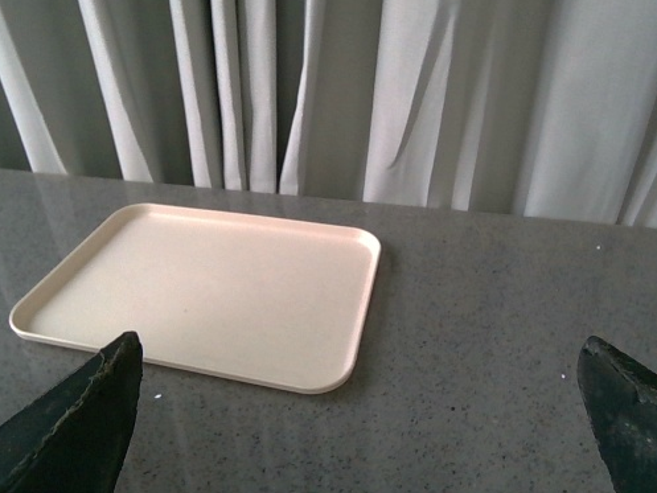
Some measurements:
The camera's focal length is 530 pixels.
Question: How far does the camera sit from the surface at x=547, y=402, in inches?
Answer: 15.4 inches

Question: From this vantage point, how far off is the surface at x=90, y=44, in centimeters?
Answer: 57.8 centimeters

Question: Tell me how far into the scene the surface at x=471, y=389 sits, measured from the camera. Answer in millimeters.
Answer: 401 millimeters

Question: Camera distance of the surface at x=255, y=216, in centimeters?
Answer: 58.9 centimeters

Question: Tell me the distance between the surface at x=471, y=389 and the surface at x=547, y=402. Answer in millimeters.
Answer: 55 millimeters

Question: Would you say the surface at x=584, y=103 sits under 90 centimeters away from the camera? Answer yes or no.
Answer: yes

